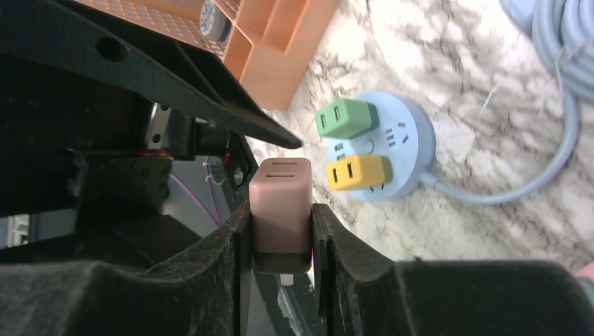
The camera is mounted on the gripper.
Input: Camera distance of pixel (412, 170)?
[A] 19 inches
[B] 10 inches
Output: B
Input: Camera distance of pixel (488, 192)?
[A] 10 inches
[B] 16 inches
Output: A
Input: Camera distance of pixel (502, 243)?
[A] 9 inches
[B] 6 inches
Output: A
Input: Camera distance of pixel (386, 176)?
[A] 108 inches
[B] 23 inches
[C] 50 inches
[D] 11 inches
Output: D
Input: Camera distance of pixel (88, 52)?
[A] 7 inches
[B] 11 inches
[C] 2 inches
[D] 4 inches
Output: D
Input: Camera distance of pixel (251, 28)?
[A] 15 inches
[B] 30 inches
Output: A
Input: Please report the distance between the lens and pixel (80, 171).
[A] 3 inches
[B] 6 inches
Output: B
